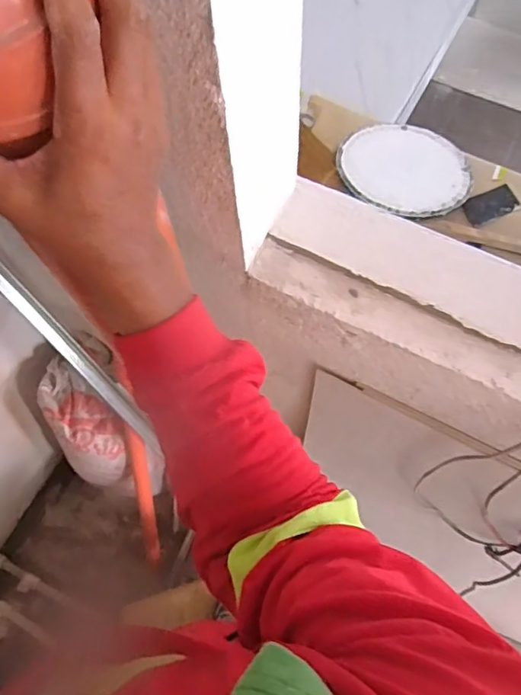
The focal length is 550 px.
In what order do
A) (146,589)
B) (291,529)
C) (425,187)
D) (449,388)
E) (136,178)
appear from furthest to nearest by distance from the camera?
(146,589) > (425,187) > (449,388) > (291,529) > (136,178)

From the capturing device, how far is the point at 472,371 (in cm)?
59.0

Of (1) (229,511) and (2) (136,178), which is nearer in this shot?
(2) (136,178)

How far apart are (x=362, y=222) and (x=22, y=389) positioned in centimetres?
122.7

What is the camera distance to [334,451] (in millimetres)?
1071

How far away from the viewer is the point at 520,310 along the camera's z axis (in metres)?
0.606

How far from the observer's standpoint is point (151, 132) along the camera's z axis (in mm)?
290

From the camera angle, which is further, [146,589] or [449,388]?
[146,589]

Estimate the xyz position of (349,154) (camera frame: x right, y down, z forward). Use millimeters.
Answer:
(204, -443, 1262)

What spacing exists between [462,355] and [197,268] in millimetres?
338

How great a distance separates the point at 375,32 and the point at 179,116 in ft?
5.156

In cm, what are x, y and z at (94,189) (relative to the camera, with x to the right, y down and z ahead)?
(-8.1, -7.7, 26.9)

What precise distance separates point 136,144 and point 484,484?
75.3cm

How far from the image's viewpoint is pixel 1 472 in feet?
5.369

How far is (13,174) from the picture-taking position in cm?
26.3

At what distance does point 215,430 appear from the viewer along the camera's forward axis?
351 mm

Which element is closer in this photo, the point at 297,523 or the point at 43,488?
the point at 297,523

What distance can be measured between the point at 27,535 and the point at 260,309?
1.661m

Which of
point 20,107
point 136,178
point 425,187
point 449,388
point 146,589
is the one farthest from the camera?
point 146,589

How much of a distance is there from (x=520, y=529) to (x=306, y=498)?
0.680 metres

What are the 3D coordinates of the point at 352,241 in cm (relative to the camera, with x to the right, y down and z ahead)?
(10.7, -12.3, 64.3)

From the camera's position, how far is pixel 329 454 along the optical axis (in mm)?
1081

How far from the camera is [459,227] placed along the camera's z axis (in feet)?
4.124
